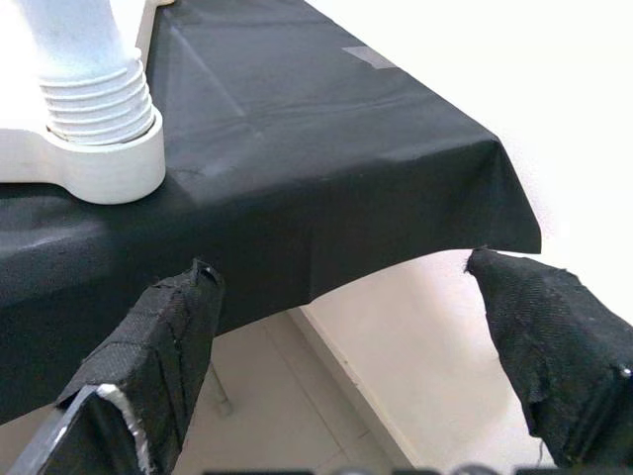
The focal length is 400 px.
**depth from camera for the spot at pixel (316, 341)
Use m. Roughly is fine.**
About 0.88 m from the camera.

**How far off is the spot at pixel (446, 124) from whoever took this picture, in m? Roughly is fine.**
That's 0.38 m.

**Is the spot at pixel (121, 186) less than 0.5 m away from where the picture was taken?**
Yes

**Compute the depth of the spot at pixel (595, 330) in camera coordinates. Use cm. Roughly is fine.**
The camera is 7 cm from the spot at pixel (595, 330).

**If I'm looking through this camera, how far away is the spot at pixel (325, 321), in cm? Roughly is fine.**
Looks like 84 cm.

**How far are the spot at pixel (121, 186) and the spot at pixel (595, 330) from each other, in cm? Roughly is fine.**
Straight line: 23 cm.

